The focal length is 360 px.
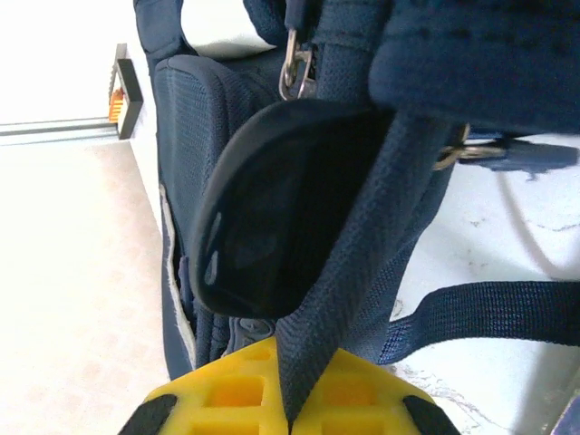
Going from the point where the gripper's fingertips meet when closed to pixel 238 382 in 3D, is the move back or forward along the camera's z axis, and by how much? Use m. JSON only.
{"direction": "back", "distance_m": 0.022}

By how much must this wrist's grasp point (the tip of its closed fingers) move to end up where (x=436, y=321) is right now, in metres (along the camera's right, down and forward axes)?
(0.064, 0.009, 0.064)

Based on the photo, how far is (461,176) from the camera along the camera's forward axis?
0.511ft

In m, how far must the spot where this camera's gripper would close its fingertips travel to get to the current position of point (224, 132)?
0.065

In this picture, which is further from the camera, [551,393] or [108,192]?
[108,192]

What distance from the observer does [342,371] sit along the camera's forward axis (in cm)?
7.3

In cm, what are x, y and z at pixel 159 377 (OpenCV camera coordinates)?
(-22.2, 26.8, 60.5)

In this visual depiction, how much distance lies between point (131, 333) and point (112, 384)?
81 millimetres

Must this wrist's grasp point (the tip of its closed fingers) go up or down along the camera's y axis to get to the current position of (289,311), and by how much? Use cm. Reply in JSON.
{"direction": "up", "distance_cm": 1.9}

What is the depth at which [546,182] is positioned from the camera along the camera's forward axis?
131mm

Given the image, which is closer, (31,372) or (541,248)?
(541,248)

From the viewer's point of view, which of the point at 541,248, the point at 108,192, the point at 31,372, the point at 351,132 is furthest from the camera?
the point at 108,192

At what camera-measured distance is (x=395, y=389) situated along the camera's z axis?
0.214 ft

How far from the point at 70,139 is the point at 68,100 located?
83 mm

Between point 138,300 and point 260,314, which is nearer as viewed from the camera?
point 260,314

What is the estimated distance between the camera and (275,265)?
0.063 metres

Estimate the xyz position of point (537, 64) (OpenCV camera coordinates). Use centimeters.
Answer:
(2.9, -1.8, 4.2)

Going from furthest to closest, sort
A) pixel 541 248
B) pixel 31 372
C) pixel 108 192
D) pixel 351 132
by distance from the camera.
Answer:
pixel 108 192 → pixel 31 372 → pixel 541 248 → pixel 351 132

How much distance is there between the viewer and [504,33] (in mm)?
41

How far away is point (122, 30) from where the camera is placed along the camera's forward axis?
19.24 inches

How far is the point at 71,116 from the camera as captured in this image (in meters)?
0.631

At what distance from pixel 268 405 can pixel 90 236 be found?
26.08 inches

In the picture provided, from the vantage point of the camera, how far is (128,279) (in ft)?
2.072

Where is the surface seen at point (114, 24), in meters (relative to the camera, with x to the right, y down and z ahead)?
(-0.235, -0.263, 0.474)

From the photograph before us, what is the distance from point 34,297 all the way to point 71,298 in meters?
0.050

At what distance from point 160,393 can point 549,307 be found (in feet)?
0.458

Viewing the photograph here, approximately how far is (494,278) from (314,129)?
13.9 centimetres
